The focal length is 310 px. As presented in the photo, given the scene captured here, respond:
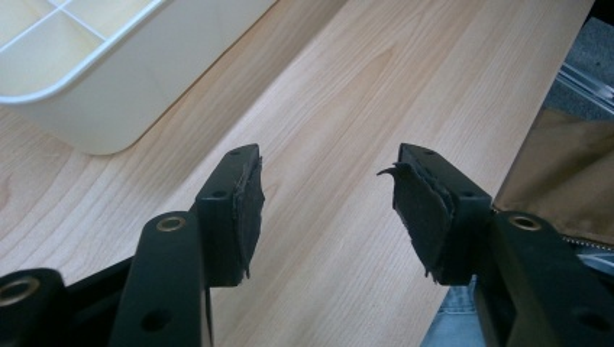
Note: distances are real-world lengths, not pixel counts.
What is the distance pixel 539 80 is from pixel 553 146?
88 mm

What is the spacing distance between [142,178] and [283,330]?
0.125m

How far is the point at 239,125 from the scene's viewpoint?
8.44 inches

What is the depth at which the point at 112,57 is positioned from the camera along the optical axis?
0.142 m

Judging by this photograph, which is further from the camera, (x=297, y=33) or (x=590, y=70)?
(x=590, y=70)

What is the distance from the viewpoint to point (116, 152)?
200 millimetres

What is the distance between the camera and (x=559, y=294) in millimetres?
53

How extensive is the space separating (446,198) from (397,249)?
128mm

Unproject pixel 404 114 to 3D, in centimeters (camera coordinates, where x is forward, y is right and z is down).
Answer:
(22.9, 7.2, -4.2)

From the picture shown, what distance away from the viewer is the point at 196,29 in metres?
0.182

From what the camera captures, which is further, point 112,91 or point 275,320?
point 275,320

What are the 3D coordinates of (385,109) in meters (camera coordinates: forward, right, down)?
(0.229, 0.059, -0.047)

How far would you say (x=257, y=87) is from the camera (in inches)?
8.87

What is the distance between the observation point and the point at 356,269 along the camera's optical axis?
0.624ft

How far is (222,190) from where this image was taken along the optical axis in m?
0.075

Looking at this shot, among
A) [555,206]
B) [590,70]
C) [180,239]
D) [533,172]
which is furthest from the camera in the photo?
[590,70]

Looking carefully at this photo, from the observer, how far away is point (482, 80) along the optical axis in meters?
0.246

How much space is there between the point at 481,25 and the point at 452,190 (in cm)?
25.5

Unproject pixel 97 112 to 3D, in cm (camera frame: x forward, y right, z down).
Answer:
(15.6, -10.4, -3.0)

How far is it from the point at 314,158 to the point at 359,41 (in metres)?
0.108

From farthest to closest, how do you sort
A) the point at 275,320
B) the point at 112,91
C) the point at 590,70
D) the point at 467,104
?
the point at 590,70 → the point at 467,104 → the point at 275,320 → the point at 112,91

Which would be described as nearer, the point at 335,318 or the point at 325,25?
the point at 335,318

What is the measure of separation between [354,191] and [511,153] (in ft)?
0.404
